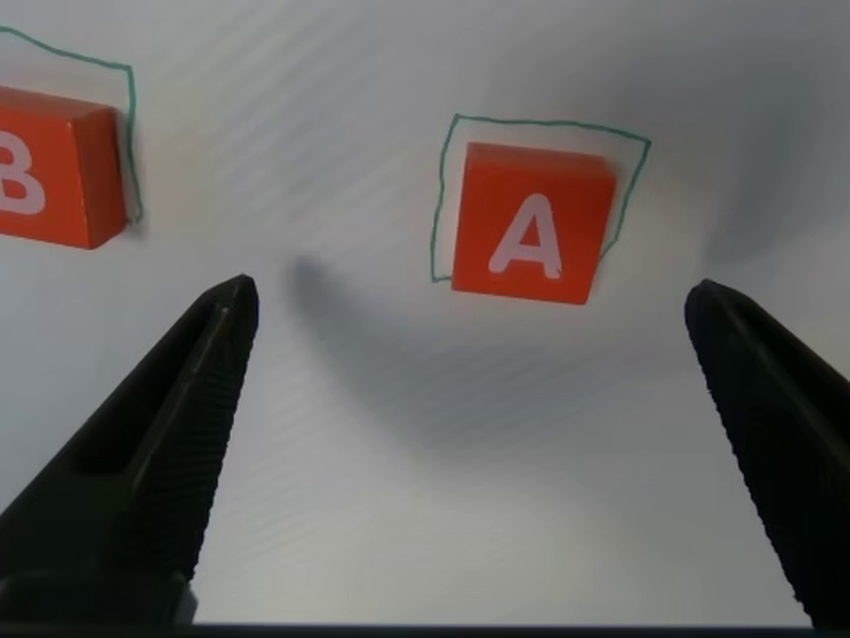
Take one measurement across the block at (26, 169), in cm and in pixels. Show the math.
Actual span ≈ 3.1 cm
Endpoints: (15, 234), (39, 94)
Span in the image = sqrt((39 - 15)^2 + (234 - 94)^2) = 142 px
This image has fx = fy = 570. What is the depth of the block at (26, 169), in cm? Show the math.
Distance from the camera = focal length * actual span / span in the image = 570 * 3.1 / 142 = 12.4 cm
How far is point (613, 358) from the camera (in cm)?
14.6
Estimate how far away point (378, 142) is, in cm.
12.4
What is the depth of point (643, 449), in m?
0.159
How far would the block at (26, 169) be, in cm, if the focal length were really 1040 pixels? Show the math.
Distance from the camera = focal length * actual span / span in the image = 1040 * 3.1 / 142 = 22.7 cm
